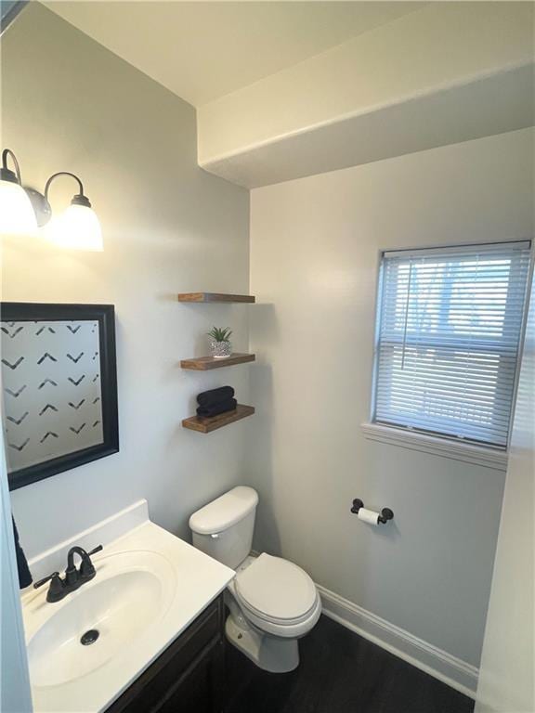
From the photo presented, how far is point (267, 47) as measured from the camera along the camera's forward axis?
1168mm

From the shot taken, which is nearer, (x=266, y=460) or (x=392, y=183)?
(x=392, y=183)

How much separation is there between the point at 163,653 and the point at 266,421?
1.17 m

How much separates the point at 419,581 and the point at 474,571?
271 mm

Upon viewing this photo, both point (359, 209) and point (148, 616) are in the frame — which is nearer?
point (148, 616)

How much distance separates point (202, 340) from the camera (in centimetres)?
170

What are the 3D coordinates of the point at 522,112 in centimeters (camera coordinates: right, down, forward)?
(87, -83, 112)

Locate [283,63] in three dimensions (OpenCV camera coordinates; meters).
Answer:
(0.06, -1.11, 1.24)

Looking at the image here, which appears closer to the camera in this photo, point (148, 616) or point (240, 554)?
point (148, 616)

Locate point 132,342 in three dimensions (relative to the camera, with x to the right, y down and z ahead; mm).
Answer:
(-569, -61, 1384)

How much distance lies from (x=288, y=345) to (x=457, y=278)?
882 mm

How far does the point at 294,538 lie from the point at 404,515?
28.8 inches

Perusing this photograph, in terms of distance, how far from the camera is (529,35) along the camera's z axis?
90cm

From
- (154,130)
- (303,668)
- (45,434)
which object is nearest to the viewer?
(45,434)

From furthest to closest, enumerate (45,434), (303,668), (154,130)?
(303,668) → (154,130) → (45,434)

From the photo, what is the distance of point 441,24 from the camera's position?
1.00 metres

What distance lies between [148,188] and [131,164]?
0.10 meters

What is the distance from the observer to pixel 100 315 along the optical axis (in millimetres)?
1238

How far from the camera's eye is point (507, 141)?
1.24 metres

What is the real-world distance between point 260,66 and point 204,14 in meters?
0.27

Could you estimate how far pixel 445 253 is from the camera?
4.67 ft

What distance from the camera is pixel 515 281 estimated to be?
131cm

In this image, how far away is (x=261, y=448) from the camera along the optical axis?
2.06 m
